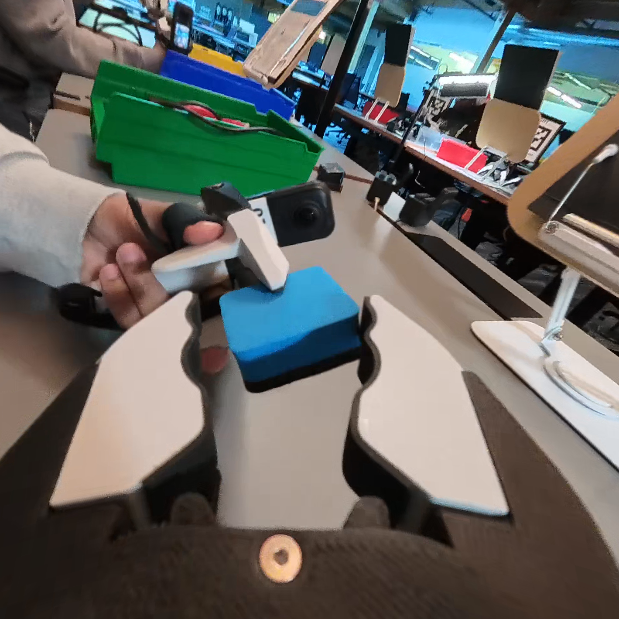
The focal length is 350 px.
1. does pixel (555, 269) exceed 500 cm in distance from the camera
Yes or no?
no
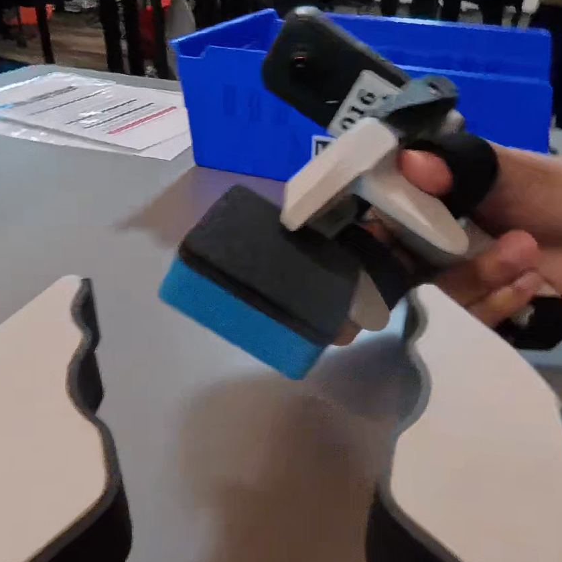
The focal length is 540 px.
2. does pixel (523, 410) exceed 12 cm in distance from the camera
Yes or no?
no
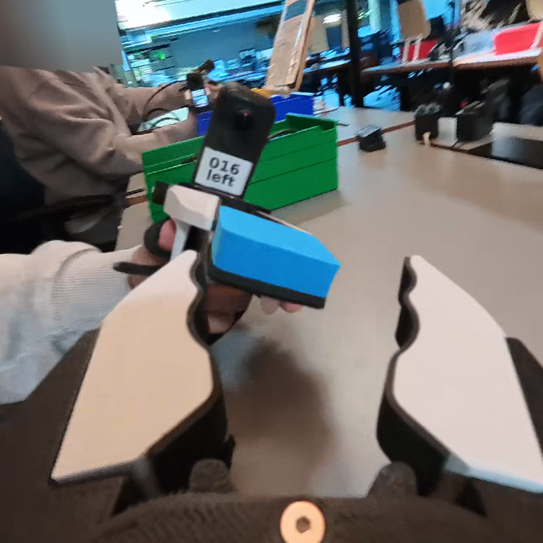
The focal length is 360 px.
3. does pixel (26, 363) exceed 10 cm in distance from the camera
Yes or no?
yes
